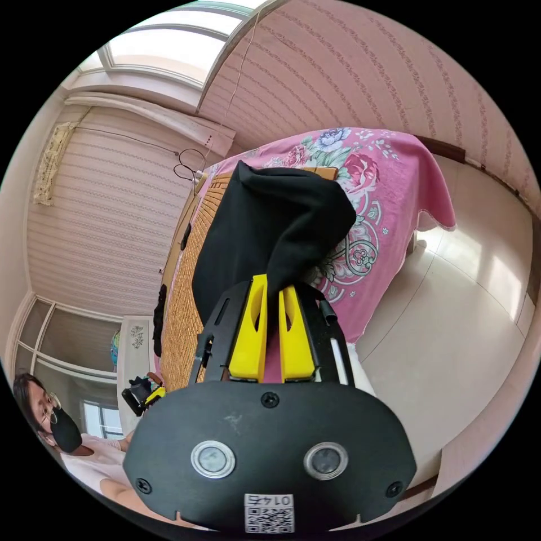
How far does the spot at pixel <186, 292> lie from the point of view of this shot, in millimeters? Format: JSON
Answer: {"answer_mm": 613}
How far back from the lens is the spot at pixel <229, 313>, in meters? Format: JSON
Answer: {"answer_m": 0.084}
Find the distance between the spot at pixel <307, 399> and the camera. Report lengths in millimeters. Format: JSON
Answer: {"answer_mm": 43}
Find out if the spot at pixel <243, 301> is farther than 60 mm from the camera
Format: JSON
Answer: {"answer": true}
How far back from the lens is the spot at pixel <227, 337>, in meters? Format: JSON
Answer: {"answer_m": 0.071}
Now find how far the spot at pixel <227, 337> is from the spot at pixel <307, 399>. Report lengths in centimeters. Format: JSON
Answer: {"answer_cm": 4.5}
